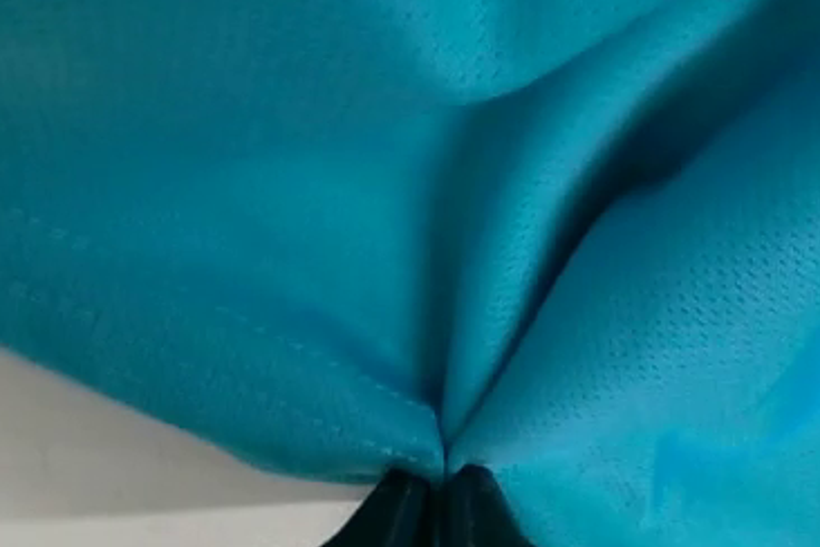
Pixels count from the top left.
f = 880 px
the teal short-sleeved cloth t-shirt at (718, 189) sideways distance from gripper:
1.7 inches to the right.
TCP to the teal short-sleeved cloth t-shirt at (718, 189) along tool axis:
0.9 inches.
